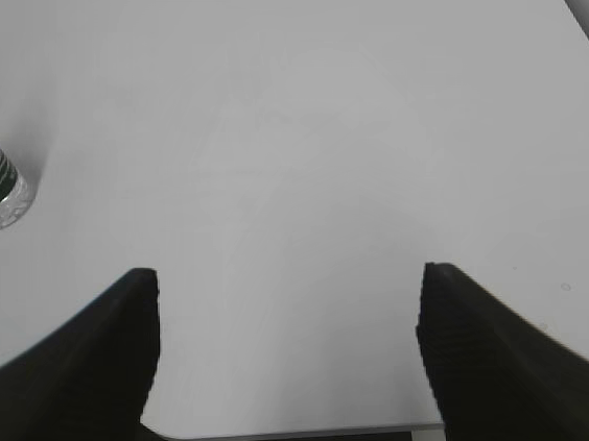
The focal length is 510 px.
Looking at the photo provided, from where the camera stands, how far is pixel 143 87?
0.500 meters

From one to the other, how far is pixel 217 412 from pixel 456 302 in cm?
26.0

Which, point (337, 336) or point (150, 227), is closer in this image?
point (337, 336)

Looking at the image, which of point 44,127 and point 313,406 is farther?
point 44,127

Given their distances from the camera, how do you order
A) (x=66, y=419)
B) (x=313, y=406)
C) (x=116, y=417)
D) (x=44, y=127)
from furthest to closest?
(x=44, y=127)
(x=313, y=406)
(x=116, y=417)
(x=66, y=419)

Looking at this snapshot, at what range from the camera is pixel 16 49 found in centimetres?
54.5

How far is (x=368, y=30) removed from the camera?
528 millimetres

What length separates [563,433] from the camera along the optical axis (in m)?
0.064

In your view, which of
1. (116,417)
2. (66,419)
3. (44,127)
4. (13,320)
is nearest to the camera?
(66,419)

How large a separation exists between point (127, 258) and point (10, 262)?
9.0 centimetres

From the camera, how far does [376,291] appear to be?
0.363m

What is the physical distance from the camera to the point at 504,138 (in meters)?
0.435

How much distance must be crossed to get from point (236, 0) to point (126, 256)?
13.26 inches

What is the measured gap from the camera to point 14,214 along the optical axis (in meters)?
0.406

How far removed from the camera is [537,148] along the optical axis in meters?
0.426

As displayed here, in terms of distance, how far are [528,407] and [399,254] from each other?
30.9 cm

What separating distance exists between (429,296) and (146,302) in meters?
0.061

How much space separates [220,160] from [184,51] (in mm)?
158

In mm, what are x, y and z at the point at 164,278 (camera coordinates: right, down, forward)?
(-96, 43, 380)

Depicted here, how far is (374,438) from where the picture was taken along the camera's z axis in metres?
0.320

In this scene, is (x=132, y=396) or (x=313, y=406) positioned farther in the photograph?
(x=313, y=406)

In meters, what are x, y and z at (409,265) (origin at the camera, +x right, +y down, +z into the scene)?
(0.084, 0.032, 0.373)

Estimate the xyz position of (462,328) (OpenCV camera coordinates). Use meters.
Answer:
(0.031, 0.020, 0.097)
